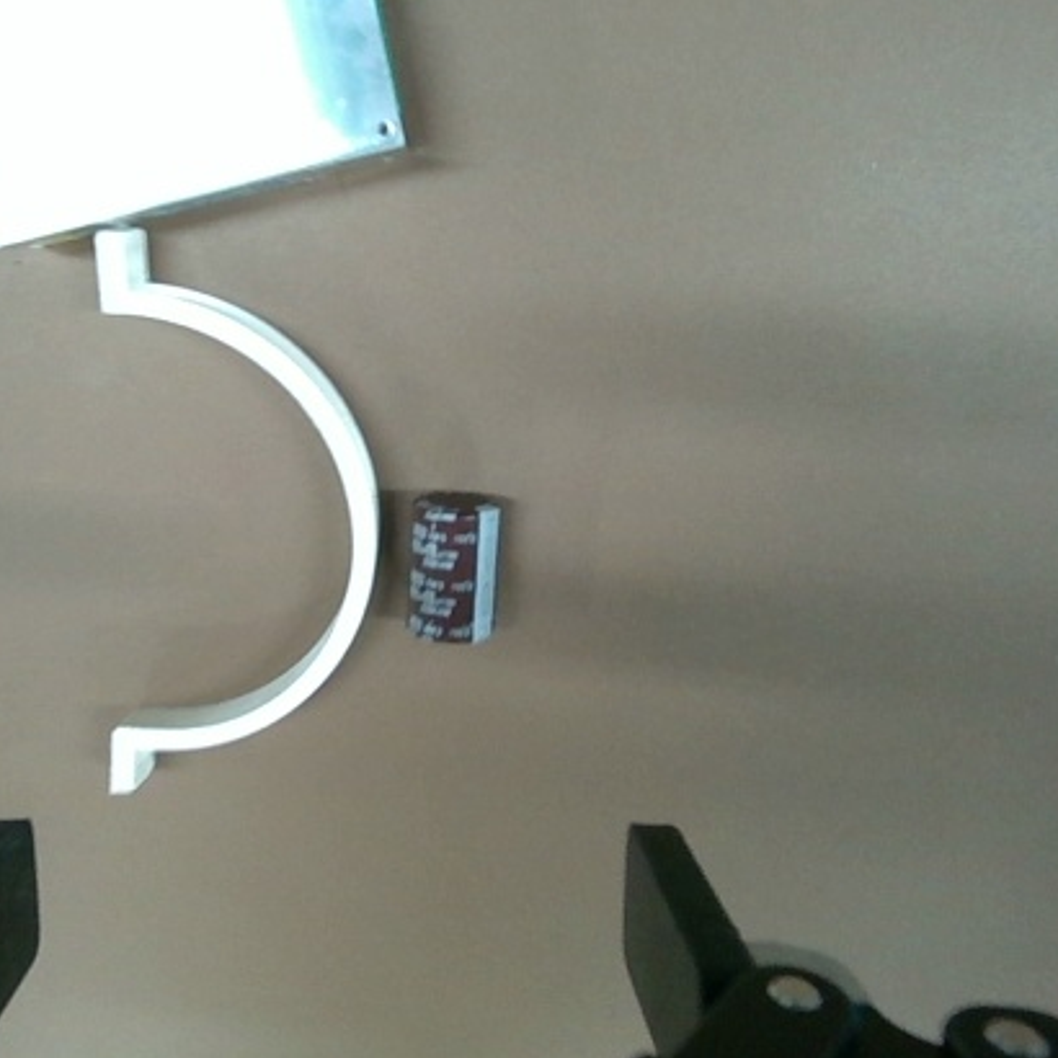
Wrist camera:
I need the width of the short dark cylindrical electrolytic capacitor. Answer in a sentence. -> For the short dark cylindrical electrolytic capacitor, the width is 2.9cm.
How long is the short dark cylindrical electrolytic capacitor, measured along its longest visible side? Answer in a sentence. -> The object referred to as the short dark cylindrical electrolytic capacitor is roughly 5.0cm long.
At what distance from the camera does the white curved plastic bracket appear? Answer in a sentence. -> The camera depth at the white curved plastic bracket is 32.8cm.
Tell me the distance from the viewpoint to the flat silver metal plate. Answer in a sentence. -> Along the camera's viewing axis, the flat silver metal plate is 28.2cm out.
